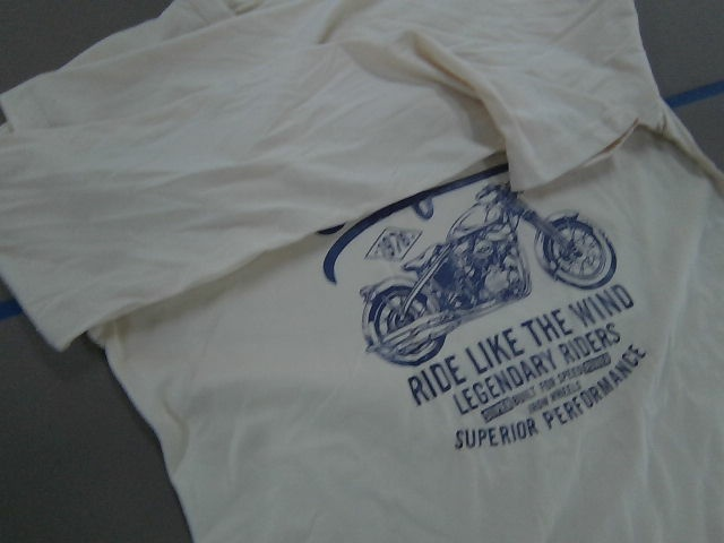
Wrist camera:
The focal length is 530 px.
**Say whether the surface at (286, 86) is located less than 0.2 m from the camera that shot this. True or false?**
False.

**Estimate how far from the lens the surface at (140, 467) is. Report lengths in m. No need to be exact. Use a full sentence.**
Along the camera's viewing axis, the surface at (140, 467) is 0.28 m out.

**Can you tell how far the surface at (282, 304) is from the camera in m? No need to be exact. Use a full sentence.**
Measured from the camera, the surface at (282, 304) is 0.32 m away.

**Distance from the surface at (282, 304) to the surface at (29, 162) in m? No need to be exact. Use a full sentence.**
Measured in 3D, the distance from the surface at (29, 162) to the surface at (282, 304) is 0.16 m.

**If you measured straight from the surface at (543, 477) to the surface at (311, 175) with a ruler, what would you get in m? No need to be exact. Reply in plain English.**
Straight-line distance, the surface at (543, 477) to the surface at (311, 175): 0.24 m.

